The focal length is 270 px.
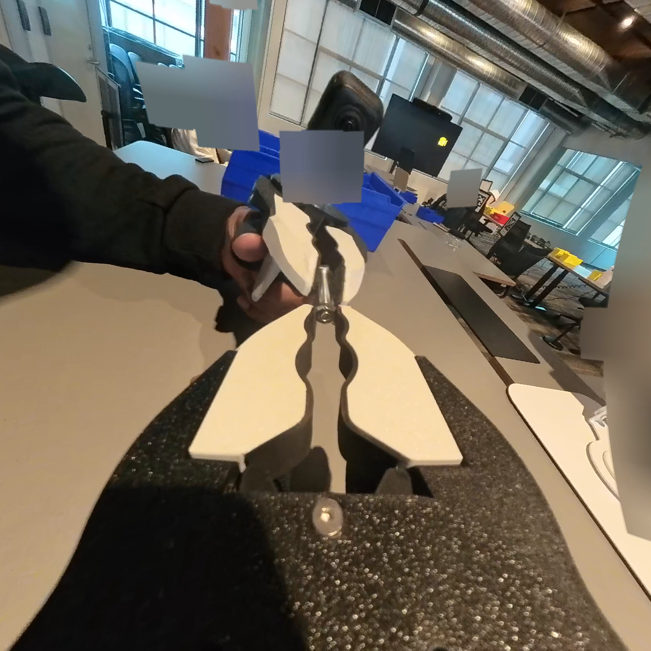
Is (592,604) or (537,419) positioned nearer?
(592,604)

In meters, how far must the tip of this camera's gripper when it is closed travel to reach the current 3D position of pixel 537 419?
0.30

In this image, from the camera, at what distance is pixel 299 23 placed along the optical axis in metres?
4.98

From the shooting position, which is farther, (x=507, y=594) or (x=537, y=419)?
(x=537, y=419)

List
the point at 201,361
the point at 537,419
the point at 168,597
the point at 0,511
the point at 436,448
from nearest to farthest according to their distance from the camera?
the point at 168,597 < the point at 436,448 < the point at 0,511 < the point at 201,361 < the point at 537,419

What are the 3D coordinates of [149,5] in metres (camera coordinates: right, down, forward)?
(-2.928, -5.317, 4.540)

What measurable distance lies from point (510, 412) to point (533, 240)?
4997mm

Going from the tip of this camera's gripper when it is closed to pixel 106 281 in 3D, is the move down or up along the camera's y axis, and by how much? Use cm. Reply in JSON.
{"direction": "up", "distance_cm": 2.9}

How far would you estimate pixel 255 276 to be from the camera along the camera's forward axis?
0.24m

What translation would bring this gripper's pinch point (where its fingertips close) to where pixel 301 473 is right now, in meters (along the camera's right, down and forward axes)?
(-0.015, 0.107, 0.035)

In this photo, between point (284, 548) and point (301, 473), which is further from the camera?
point (301, 473)

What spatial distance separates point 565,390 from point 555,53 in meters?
5.83

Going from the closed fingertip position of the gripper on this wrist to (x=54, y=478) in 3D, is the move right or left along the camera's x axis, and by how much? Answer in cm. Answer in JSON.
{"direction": "left", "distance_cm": 13.6}

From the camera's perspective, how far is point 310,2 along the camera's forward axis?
483.6 cm

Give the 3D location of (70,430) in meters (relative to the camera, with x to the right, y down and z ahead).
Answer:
(-0.145, 0.060, 0.155)

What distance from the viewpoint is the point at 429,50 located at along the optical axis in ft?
15.61

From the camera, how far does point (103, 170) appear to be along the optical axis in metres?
0.25

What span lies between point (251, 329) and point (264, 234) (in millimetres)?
121

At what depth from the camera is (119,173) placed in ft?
0.85

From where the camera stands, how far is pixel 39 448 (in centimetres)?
14.5

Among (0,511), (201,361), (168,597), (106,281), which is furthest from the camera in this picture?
(106,281)

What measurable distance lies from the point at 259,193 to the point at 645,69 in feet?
22.66

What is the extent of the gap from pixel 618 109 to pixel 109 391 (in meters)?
7.41

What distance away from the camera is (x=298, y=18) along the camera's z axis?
16.245 ft

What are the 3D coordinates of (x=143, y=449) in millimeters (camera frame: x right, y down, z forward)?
(-42, 28, 63)

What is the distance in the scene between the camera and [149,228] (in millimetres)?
263

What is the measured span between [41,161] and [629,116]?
7.59 meters
